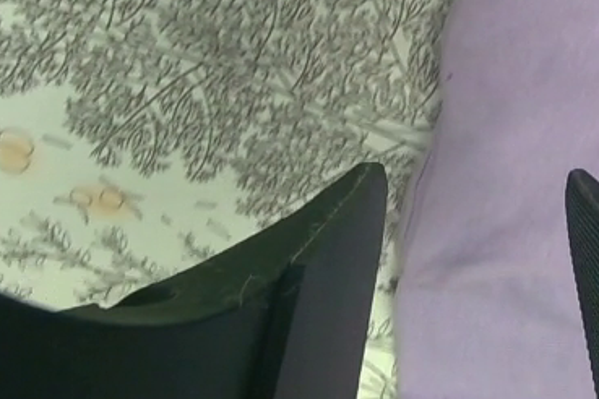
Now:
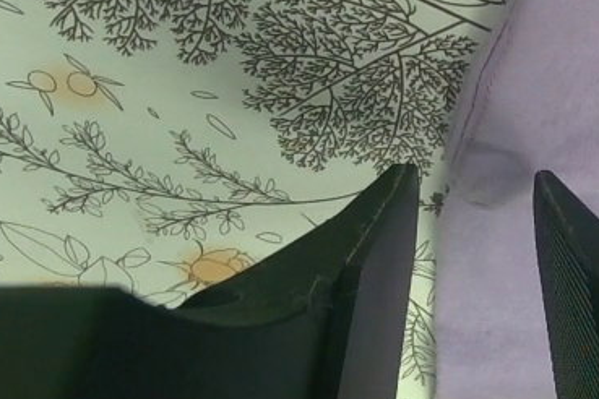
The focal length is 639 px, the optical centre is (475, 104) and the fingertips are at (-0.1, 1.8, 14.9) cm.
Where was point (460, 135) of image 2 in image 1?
[405, 230]
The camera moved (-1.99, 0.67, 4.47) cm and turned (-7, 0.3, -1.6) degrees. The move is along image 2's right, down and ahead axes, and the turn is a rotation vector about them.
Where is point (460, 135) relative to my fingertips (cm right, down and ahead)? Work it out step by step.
In image 1: (405, 230)
Lens distortion: small
Without the rotation = (405, 230) rotated by (7, -0.3, 1.6) degrees = (400, 148)
Disparity in x = 400 - 460 = -60 px
Pixels from centre = 400 - 475 = -75 px
Depth = (focal length * move right - pixels from centre * move ahead) / disparity = (639 * (-1.99) - (-75) * 4.47) / (-60) = (-1271.61 - (-335.25)) / (-60) = -936.36 / (-60) = 15.6 cm
Right of the camera = (x - centre x) * depth / focal length = (460 - 475) * 15.6 / 639 = -0.4 cm
Down from the camera = (y - centre y) * depth / focal length = (135 - 104) * 15.6 / 639 = 0.8 cm
From the fingertips = (right, down, depth) - fingertips = (-0.4, 0.8, 15.6) - (-0.1, 1.8, 14.9) = (-0.3, -1.0, 0.7) cm
Is that point where the fingertips would close? maybe
